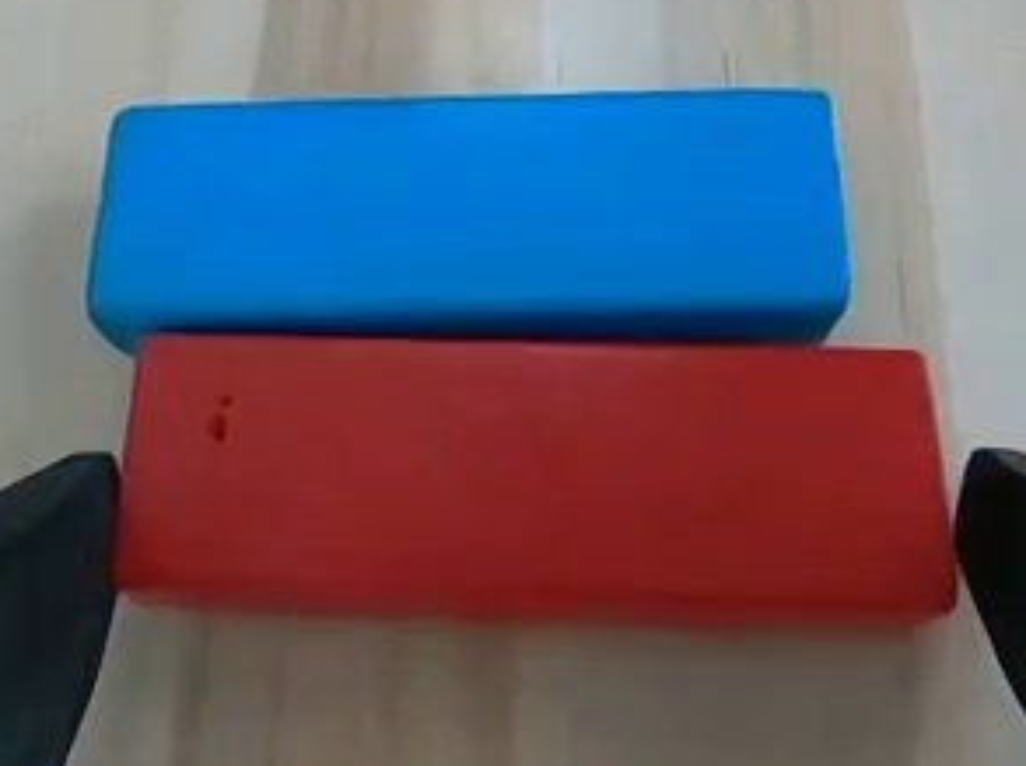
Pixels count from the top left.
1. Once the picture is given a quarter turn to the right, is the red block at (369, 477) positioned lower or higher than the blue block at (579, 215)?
Higher
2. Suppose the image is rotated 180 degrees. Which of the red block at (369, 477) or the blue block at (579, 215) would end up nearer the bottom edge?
The blue block
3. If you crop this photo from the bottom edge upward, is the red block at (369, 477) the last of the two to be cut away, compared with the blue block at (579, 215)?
No
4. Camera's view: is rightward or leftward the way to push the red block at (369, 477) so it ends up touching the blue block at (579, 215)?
Rightward
